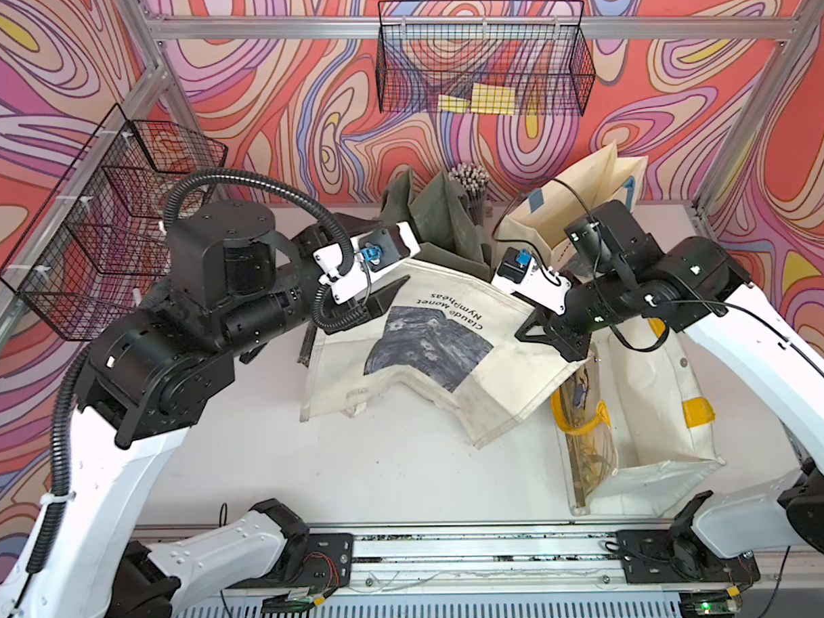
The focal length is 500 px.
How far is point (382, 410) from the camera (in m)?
0.909
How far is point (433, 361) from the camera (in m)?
0.777
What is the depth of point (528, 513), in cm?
80.1
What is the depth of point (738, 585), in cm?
72.1
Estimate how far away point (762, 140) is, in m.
1.048
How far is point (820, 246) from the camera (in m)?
0.883
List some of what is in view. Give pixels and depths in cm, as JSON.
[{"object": "yellow sticky notes", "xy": [488, 98], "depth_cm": 93.7}, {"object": "black cup of sticks", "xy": [470, 179], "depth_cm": 101.9}, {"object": "aluminium frame crossbar", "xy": [386, 30], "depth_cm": 89.7}]
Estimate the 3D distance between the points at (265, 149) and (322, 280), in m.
0.827
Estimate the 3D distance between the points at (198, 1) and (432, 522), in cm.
98.5
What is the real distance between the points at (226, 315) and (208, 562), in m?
0.310
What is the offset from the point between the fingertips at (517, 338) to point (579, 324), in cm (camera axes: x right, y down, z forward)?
5.7, -3.2, -9.7
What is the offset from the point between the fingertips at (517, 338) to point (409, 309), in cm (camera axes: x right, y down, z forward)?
-14.7, -3.8, 0.1
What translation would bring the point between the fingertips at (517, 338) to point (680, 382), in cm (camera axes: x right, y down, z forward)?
24.7, 7.3, 5.3
